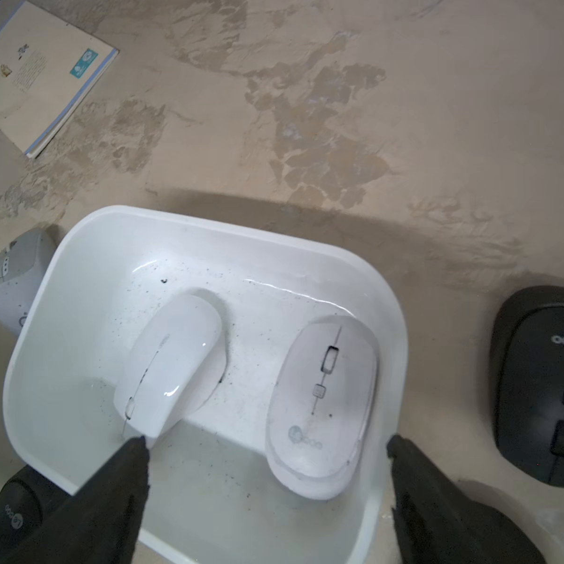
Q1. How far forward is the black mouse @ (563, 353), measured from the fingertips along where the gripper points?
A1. 7.0 centimetres

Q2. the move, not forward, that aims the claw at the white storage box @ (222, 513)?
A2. Left: 3.0 centimetres, then down: 12.6 centimetres

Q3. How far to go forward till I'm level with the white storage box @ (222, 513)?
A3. 5.5 centimetres

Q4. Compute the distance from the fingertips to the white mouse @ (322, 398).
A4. 10.4 centimetres

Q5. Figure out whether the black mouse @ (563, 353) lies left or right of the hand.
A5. Right

